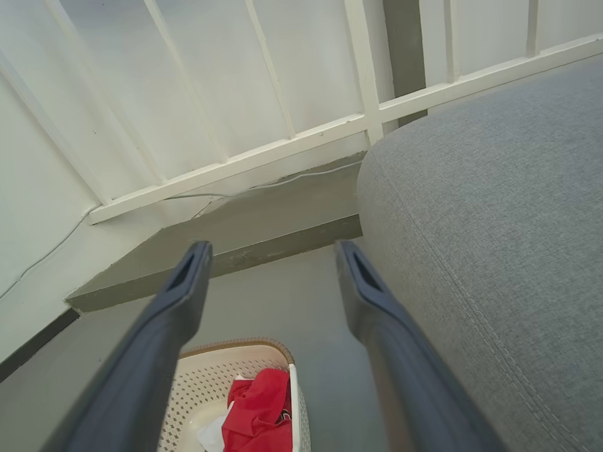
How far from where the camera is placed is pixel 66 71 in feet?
2.41

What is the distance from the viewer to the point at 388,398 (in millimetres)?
70

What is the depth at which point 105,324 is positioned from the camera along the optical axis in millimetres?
827

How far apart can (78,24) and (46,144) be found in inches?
13.43

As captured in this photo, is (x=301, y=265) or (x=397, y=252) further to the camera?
(x=301, y=265)

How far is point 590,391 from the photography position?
0.18 metres

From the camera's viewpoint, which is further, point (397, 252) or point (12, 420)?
point (12, 420)

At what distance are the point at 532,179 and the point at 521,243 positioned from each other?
0.08 metres

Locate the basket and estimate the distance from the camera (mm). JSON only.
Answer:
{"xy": [231, 366], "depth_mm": 532}

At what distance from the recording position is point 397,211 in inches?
14.97

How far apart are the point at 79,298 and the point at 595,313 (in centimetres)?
109.6

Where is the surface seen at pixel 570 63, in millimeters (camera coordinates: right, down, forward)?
(627, -380, 757)

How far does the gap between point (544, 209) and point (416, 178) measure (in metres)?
0.14

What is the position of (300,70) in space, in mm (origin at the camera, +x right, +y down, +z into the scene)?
(-3, -460, 907)

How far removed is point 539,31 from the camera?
28.99 inches

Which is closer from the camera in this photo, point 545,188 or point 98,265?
point 545,188

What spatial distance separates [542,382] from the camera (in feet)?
0.64

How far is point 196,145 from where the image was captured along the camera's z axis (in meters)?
1.00
